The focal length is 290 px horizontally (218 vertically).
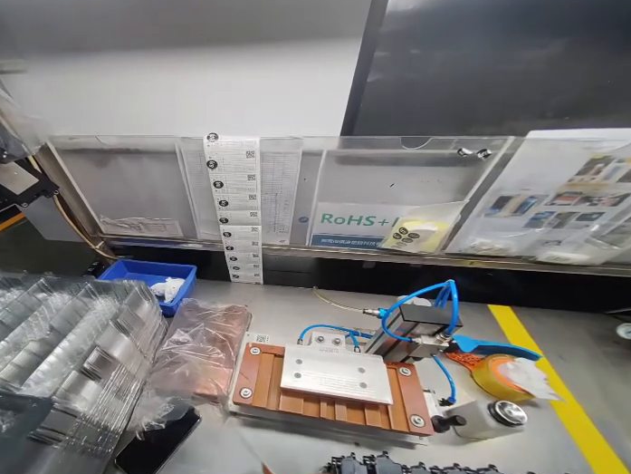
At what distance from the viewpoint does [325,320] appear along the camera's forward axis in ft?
2.359

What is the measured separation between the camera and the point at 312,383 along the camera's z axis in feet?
1.448

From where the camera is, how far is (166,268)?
71.7 centimetres

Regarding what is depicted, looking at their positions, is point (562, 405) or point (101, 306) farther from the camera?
point (562, 405)

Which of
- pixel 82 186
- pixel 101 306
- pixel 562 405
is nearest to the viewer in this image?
pixel 101 306

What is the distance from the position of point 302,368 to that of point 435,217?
0.433 metres

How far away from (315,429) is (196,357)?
27.0 centimetres

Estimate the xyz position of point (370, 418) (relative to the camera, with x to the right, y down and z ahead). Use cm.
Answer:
(8.7, 37.5, 44.1)

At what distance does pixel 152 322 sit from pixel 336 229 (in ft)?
1.485

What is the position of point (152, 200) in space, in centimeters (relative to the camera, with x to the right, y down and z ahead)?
(-34.6, -10.9, 56.7)

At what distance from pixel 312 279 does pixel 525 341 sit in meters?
1.141

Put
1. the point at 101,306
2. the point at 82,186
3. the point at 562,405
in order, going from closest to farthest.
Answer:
the point at 101,306 → the point at 82,186 → the point at 562,405

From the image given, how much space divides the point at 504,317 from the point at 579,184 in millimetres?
429

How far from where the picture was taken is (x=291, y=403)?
42.8 cm

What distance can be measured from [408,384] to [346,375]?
0.359 feet

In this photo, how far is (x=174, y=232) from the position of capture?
0.631m

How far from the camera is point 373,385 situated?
45.9 cm

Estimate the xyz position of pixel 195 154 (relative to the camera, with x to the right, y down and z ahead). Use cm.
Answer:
(-21.1, -19.4, 49.3)

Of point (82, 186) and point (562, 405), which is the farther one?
point (562, 405)

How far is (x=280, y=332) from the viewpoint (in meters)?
0.632

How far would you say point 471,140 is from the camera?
50.4 cm

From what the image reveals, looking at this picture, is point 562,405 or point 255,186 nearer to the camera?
point 255,186

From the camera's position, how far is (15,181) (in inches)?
15.73
